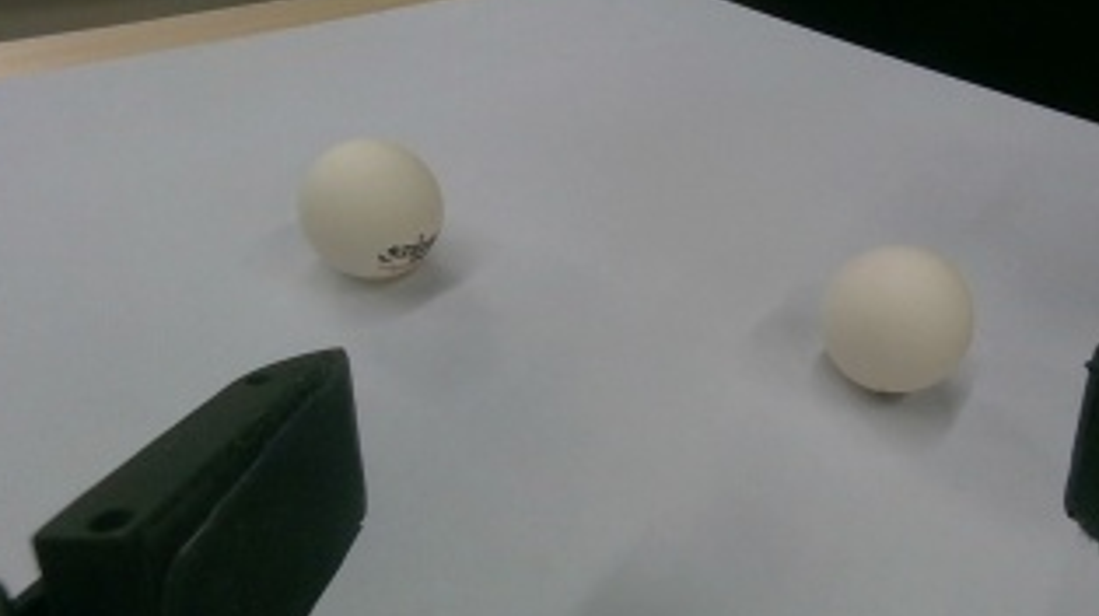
width of the white ball at pixel (372,194) = 37 mm
